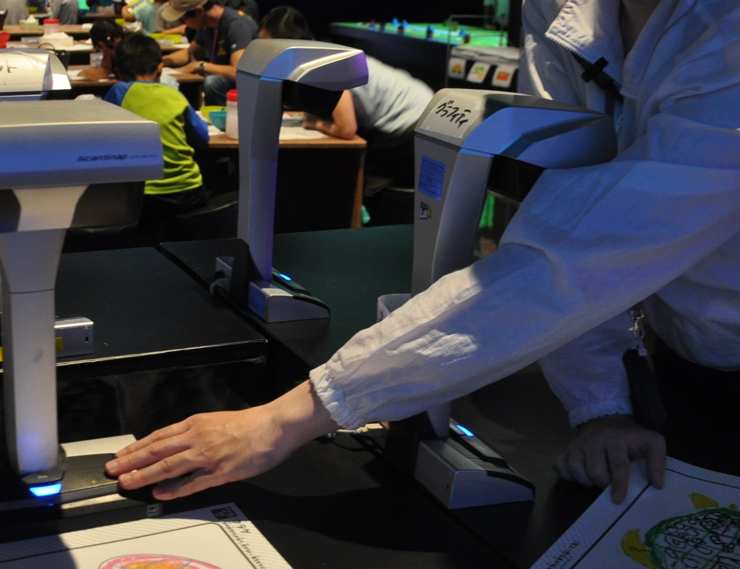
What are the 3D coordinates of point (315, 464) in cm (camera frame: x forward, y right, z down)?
(106, -6, 19)

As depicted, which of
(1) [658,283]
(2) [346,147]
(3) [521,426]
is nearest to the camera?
(1) [658,283]

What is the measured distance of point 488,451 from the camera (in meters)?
1.02

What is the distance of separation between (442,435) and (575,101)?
0.45 metres

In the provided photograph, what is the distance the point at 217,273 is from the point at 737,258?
0.85 m

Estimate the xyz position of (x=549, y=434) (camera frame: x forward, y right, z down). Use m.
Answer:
(1.16, 0.20, 0.17)

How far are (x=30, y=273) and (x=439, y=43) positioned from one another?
6.78 meters

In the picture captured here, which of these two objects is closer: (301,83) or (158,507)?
(158,507)

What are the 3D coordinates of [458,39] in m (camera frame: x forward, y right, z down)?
(7.46, 0.65, -1.81)

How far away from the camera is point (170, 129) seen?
3598 millimetres

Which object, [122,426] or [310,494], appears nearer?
[310,494]

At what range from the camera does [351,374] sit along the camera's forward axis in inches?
36.0

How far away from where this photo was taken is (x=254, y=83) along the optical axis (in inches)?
55.5

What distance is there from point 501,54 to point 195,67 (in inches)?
72.0

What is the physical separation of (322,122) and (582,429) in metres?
3.16

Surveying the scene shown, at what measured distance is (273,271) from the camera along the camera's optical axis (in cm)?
154

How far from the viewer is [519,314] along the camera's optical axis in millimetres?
893

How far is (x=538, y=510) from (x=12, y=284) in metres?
0.54

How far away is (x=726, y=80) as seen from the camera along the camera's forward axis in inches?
33.9

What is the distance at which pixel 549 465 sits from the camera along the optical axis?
42.6 inches

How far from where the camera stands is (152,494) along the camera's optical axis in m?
0.93

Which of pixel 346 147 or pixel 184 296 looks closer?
pixel 184 296

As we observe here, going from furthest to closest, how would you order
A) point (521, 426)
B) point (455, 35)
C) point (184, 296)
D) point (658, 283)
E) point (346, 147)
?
point (455, 35), point (346, 147), point (184, 296), point (521, 426), point (658, 283)
